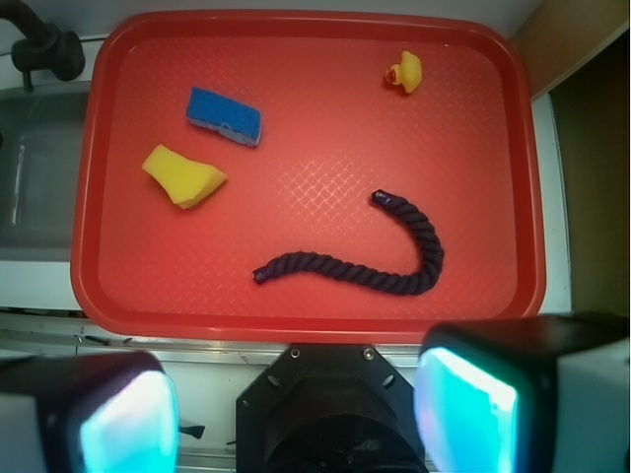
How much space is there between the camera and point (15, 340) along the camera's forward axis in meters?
0.272

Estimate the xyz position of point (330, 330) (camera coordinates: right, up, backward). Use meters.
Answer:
(0.025, -0.071, -0.257)

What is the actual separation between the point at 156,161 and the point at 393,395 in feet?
0.857

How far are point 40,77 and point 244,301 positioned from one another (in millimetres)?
297

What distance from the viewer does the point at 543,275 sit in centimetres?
26.9

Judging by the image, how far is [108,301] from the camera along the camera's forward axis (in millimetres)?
268

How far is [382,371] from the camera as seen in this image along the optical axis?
0.823ft

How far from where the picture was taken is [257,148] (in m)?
0.284

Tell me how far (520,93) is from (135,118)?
355 mm

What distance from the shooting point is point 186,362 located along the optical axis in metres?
0.271

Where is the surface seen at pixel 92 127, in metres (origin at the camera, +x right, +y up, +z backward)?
(-0.178, 0.097, -0.267)

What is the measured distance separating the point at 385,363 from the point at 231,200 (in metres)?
0.184

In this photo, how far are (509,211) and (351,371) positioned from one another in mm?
200

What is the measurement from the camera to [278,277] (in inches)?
10.73

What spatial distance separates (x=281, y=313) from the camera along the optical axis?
10.65 inches

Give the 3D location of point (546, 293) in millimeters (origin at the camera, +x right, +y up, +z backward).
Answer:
(227, -48, -285)

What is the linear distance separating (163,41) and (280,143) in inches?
5.90

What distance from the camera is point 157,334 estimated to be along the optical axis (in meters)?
0.260
